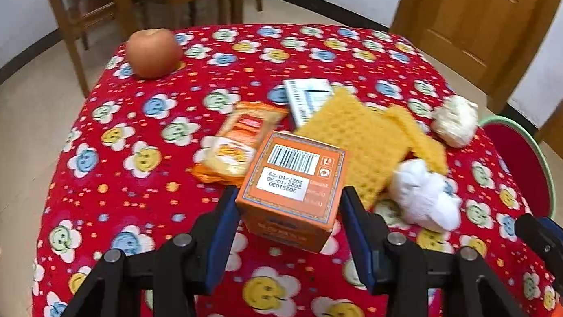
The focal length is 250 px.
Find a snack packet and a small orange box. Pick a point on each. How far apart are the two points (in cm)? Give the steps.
Snack packet: pixel (226, 162), depth ≈ 19.5 cm
Small orange box: pixel (290, 193), depth ≈ 10.5 cm
Offset across the image ≈ 5.2 cm
Depth offset = 19.5 - 10.5 = 9.0 cm
Total distance = √(offset across the image² + depth offset²) = √(5.2² + 9.0²) = 10.4 cm
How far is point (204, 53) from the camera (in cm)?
33.7
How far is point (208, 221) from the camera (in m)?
0.084
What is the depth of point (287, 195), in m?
0.104
